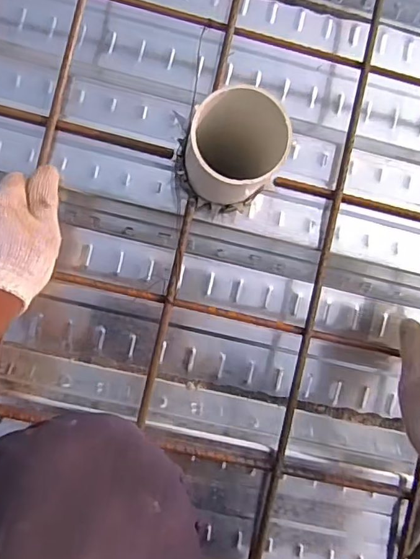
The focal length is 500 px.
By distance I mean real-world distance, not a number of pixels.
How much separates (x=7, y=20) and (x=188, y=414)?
47.4 centimetres

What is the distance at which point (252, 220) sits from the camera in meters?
0.518

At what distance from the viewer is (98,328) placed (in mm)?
550

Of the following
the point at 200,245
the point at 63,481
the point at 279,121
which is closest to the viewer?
the point at 63,481

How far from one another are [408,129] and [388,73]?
7.1 centimetres

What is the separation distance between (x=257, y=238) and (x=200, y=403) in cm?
19.0

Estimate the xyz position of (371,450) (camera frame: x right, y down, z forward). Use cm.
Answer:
(17.9, 18.8, 57.3)

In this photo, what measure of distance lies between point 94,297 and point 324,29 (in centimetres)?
41.0

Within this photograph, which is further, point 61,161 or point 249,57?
point 249,57

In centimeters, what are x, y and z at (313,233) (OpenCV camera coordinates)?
(10.8, -4.9, 52.0)

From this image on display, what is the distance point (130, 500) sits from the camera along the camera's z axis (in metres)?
0.234

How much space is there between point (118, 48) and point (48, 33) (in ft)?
0.263

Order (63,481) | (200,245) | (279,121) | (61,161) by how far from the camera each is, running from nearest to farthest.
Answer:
(63,481) < (279,121) < (61,161) < (200,245)

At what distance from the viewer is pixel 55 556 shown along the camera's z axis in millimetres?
215

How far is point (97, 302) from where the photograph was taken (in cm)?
54.8

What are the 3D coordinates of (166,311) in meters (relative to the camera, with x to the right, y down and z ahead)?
(-0.043, 0.030, 0.495)

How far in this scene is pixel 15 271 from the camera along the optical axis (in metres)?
0.434

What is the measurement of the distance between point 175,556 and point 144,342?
323 mm

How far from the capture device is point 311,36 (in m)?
0.567

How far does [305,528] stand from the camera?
0.537 metres

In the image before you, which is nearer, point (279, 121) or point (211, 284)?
point (279, 121)

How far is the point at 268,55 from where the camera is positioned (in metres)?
0.562

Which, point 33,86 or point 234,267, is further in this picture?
point 234,267
